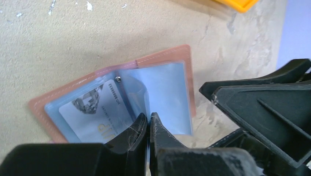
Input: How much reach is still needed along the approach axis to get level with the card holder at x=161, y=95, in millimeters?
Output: 46 mm
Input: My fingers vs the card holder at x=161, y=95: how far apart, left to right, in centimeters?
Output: Right 1.2 cm
